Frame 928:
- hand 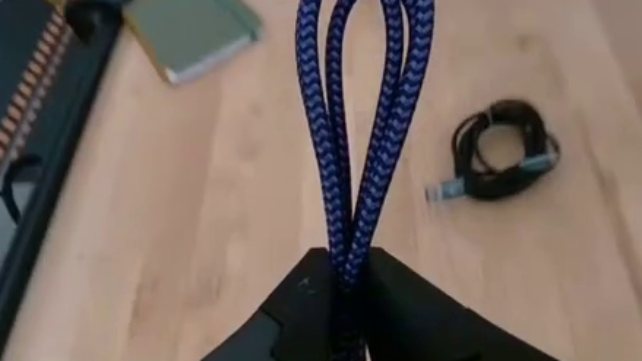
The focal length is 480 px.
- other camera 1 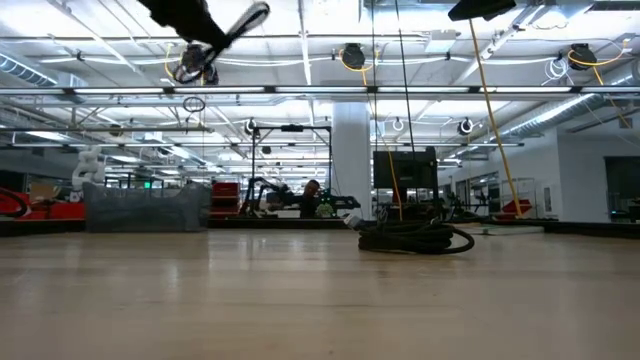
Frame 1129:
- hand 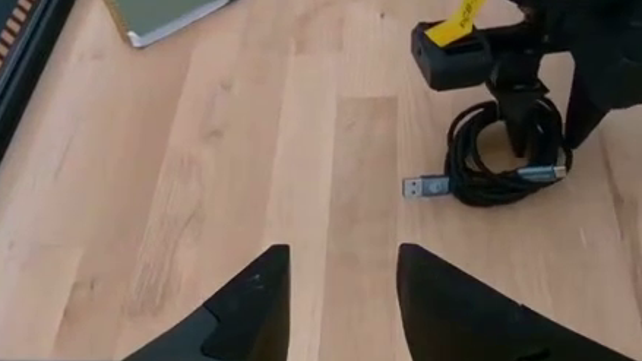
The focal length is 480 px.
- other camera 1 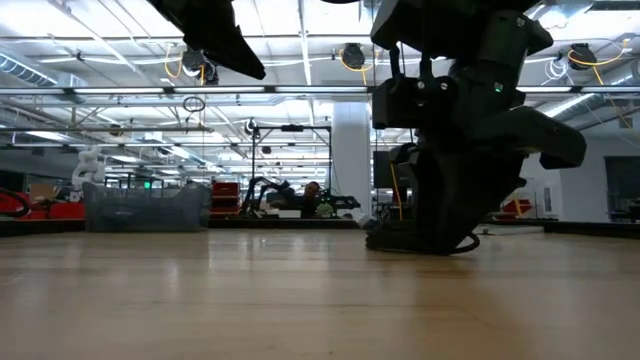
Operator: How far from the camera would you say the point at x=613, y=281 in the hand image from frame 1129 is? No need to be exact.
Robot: Depth: 0.29 m.
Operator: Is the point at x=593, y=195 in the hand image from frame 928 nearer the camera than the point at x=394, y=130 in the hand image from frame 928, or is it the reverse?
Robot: The point at x=394, y=130 in the hand image from frame 928 is closer to the camera.
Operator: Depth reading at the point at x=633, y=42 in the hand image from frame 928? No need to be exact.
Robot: Depth: 0.44 m.
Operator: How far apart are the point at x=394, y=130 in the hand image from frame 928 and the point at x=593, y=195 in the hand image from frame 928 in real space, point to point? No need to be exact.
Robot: I get 0.34 m.
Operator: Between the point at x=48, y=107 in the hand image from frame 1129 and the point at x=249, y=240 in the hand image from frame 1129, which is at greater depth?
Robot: The point at x=48, y=107 in the hand image from frame 1129 is further.
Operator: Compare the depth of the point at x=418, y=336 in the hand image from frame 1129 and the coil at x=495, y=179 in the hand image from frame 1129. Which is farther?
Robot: The coil at x=495, y=179 in the hand image from frame 1129, by depth.
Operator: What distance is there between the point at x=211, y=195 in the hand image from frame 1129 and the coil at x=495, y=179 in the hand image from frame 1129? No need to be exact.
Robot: roughly 0.21 m
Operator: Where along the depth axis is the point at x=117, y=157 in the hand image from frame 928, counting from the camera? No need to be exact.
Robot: It's 0.49 m away.
